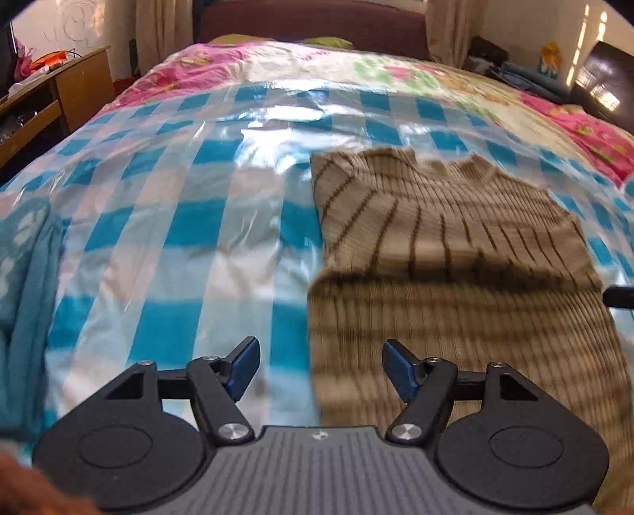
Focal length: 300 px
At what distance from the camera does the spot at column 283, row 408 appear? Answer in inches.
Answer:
Its depth is about 6.4 inches.
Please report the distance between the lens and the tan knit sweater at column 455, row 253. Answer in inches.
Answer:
Roughly 8.6 inches.
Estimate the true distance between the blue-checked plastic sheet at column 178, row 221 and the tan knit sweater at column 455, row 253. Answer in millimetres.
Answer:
Around 246 millimetres, point to point.
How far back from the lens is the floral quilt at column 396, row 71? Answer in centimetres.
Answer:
Its depth is about 69.5 centimetres.
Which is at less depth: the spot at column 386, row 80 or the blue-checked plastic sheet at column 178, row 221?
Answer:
The blue-checked plastic sheet at column 178, row 221, by the look of it.
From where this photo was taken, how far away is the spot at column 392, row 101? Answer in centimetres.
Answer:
45.3 centimetres or so.
